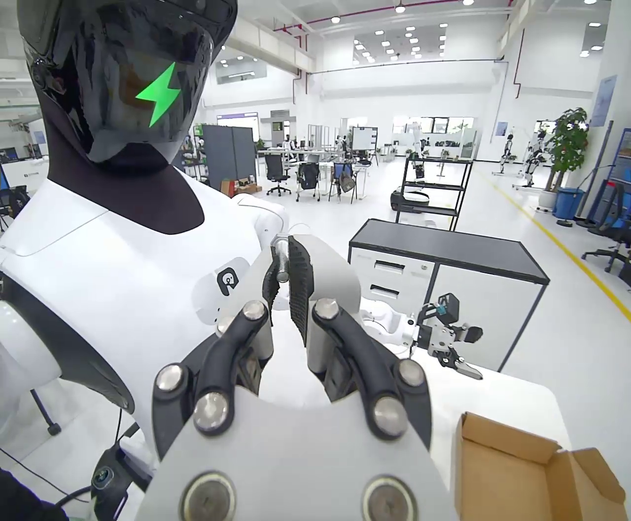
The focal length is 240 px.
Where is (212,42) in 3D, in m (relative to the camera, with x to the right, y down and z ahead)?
(-0.089, -0.205, 0.227)

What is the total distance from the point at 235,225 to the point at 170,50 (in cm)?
20.1

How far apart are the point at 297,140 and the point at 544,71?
234.43 inches

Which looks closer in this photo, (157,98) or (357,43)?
(157,98)

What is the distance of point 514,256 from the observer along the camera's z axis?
0.958 meters

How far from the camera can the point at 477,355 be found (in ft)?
3.318

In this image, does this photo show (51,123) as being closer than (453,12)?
Yes

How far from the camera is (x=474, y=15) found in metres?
4.952

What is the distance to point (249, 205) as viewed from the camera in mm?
469

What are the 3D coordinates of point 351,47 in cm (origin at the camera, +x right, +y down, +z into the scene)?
(127.7, -533.6, 603.6)

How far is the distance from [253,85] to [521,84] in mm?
6586

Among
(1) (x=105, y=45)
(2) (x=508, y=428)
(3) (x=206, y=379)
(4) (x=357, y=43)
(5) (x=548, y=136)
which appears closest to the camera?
(3) (x=206, y=379)

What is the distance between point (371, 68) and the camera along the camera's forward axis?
6168 mm

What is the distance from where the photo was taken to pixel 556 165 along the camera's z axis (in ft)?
12.930

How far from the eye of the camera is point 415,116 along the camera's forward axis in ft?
20.297

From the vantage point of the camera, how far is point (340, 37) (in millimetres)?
6039

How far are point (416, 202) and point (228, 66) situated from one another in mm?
6104

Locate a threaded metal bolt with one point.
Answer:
(283,264)
